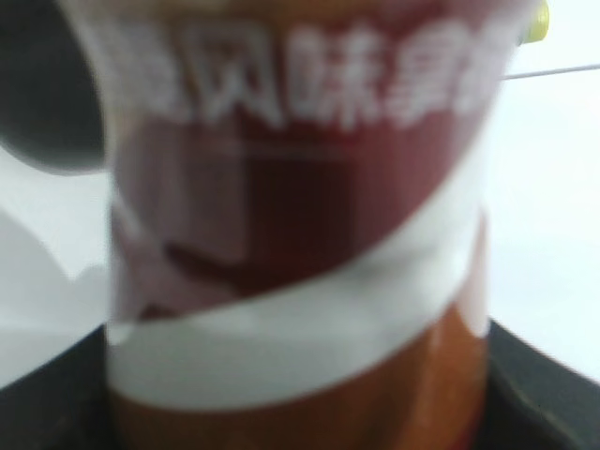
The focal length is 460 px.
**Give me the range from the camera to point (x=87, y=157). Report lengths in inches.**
That's 6.8 inches.

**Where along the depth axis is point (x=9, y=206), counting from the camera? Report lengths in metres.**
About 0.160 metres.

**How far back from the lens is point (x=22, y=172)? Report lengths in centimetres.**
Looks like 16.7 centimetres.

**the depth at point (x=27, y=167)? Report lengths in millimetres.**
Close to 169 millimetres.

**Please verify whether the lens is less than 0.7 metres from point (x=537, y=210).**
Yep

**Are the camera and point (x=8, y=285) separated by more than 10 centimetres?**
Yep

